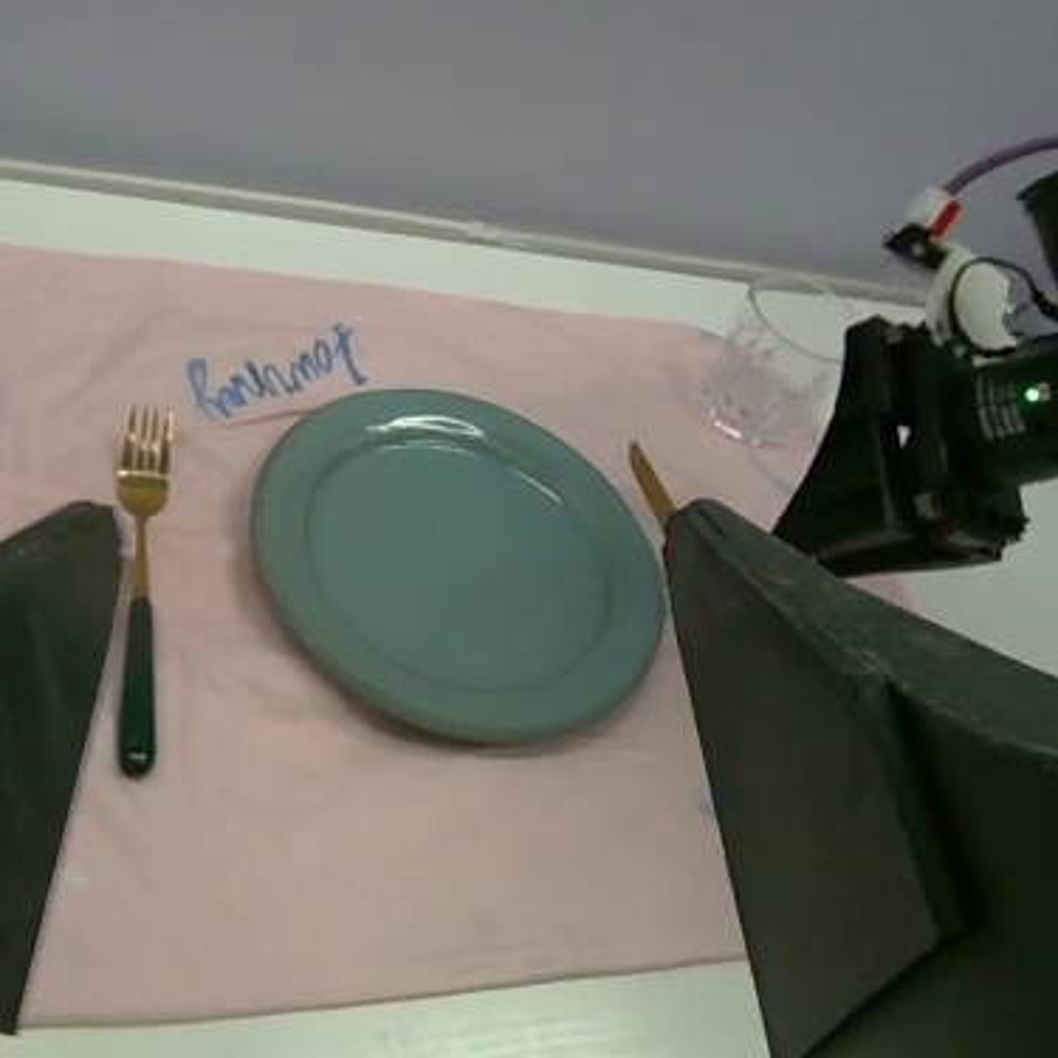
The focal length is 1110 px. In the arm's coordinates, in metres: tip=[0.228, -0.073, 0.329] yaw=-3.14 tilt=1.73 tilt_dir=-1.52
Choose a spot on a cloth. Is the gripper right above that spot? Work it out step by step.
Cloth: pixel (311, 853)
Where the gripper would land: below the image
Offset right in the image ≈ 0.051 m
Offset up in the image ≈ 0.108 m
Image right, in the arm's axes = (cos(yaw), sin(yaw)) = (cos(-3.14), sin(-3.14)) = (-1.000, -0.002)
Image up, in the arm's axes = (-sin(yaw), cos(yaw)) = (0.002, -1.000)
Move = offset right × image right + offset up × image up = 0.051 × (-1.000, -0.002) + 0.108 × (0.002, -1.000) = (-0.051, -0.108) m
New position = tip + move = (0.228, -0.073) + (-0.051, -0.108) = (0.177, -0.181) m
Length of the move = √((-0.051)² + (-0.108)²) = 0.119 m
Lined up (within 0.02 m)? 0.119 ≥ 0.02, so no
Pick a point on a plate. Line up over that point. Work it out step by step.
Plate: pixel (458, 565)
Where the gripper would land: below the image
Offset right in the image ≈ 0.112 m
Offset up in the image ≈ 0.264 m
Image right, in the arm's axes = (cos(yaw), sin(yaw)) = (cos(-3.14), sin(-3.14)) = (-1.000, -0.002)
Image up, in the arm's axes = (-sin(yaw), cos(yaw)) = (0.002, -1.000)
Move = offset right × image right + offset up × image up = 0.112 × (-1.000, -0.002) + 0.264 × (0.002, -1.000) = (-0.111, -0.264) m
New position = tip + move = (0.228, -0.073) + (-0.111, -0.264) = (0.117, -0.337) m
Length of the move = √((-0.111)² + (-0.264)²) = 0.286 m
Lined up already (within 0.02 m)? 0.286 ≥ 0.02, so no
